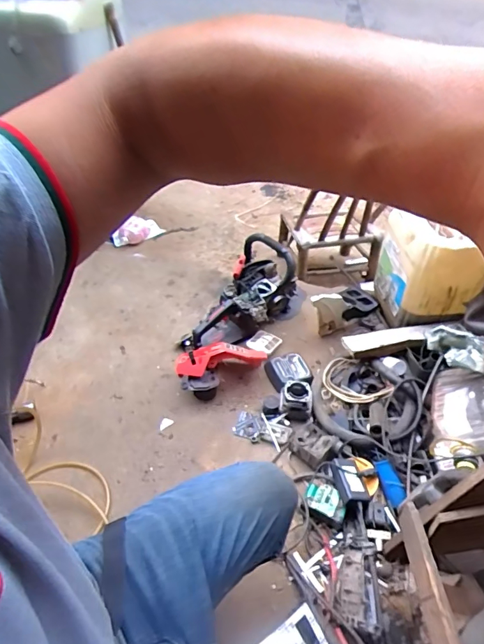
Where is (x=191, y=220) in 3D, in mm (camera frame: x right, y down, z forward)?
(-246, -500, 2100)

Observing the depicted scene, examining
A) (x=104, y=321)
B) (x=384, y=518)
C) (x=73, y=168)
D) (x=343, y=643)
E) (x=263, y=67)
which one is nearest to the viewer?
(x=263, y=67)

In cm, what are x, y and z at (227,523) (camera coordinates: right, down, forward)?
(-2.2, 30.4, 64.3)

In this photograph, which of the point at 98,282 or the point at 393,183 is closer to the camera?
the point at 393,183

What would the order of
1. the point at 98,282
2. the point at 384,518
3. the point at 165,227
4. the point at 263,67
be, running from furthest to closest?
1. the point at 165,227
2. the point at 98,282
3. the point at 384,518
4. the point at 263,67

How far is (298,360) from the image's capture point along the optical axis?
4.109 ft

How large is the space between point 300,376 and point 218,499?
0.606 meters

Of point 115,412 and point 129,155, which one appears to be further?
point 115,412

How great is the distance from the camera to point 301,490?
1.003 metres

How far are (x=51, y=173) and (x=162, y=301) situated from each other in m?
1.255

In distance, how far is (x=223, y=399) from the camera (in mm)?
1175

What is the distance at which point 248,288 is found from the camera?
134.9cm

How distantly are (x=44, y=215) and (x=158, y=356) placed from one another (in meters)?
1.086

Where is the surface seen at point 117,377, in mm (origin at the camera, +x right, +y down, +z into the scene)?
(-365, 162, 1251)

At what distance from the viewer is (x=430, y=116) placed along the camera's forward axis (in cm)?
13.8

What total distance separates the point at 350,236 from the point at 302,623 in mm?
1271

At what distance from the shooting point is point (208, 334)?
52.86 inches

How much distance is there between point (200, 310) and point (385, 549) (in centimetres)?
86.8

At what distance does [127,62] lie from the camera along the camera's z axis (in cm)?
22.8

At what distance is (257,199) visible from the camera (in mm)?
2307

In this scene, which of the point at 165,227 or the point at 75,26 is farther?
the point at 165,227

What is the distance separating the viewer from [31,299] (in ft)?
0.823

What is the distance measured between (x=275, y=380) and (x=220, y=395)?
0.520 ft
